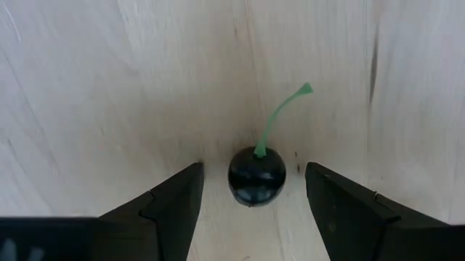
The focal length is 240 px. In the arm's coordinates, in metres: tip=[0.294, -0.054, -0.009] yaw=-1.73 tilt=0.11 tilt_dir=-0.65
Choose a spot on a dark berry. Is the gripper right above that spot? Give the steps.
Dark berry: pixel (256, 176)
Where the gripper would land: (256, 174)
Offset right in the picture ≈ -0.003 m
Offset up in the picture ≈ 0.008 m
Picture right, in the arm's axes = (cos(yaw), sin(yaw)) = (cos(-1.73), sin(-1.73)) = (-0.159, -0.987)
Picture up, in the arm's axes = (-sin(yaw), cos(yaw)) = (0.987, -0.159)
Move = offset right * picture right + offset up * picture up = -0.003 * (-0.159, -0.987) + 0.008 * (0.987, -0.159) = (0.008, 0.002) m
Target = tip + move = (0.294, -0.054) + (0.008, 0.002) = (0.302, -0.052) m
Distance to move = sqrt(0.008^2 + 0.002^2) = 0.008 m
Lined up (within 0.02 m)? 0.008 < 0.02, so yes
